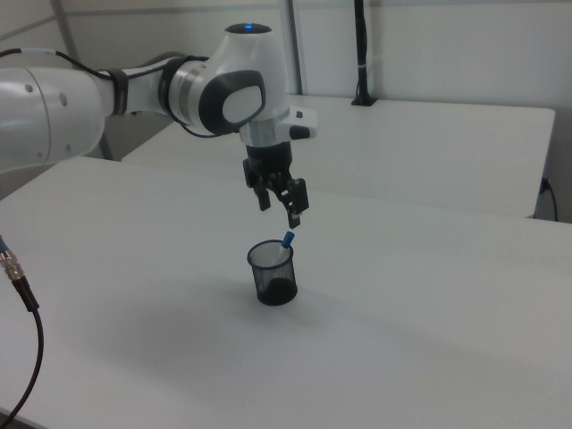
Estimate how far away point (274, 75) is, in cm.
80.2
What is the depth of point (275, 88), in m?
0.81
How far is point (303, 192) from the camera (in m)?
0.91
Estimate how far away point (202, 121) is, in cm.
75.4
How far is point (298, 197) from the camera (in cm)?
90.2
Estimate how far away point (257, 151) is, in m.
0.87
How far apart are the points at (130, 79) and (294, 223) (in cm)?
36.2
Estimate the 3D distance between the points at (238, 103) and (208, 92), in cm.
4.5
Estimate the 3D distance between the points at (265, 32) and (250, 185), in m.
0.31
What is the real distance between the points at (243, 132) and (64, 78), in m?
0.31
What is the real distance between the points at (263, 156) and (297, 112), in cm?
9.0
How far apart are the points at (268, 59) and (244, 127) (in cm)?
11.6
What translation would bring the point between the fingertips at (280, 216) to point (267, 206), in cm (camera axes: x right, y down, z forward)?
-2.4, -2.0, 2.5
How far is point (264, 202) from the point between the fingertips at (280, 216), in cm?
4.3
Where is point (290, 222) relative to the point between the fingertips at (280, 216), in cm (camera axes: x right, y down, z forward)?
1.9, 1.1, -4.4
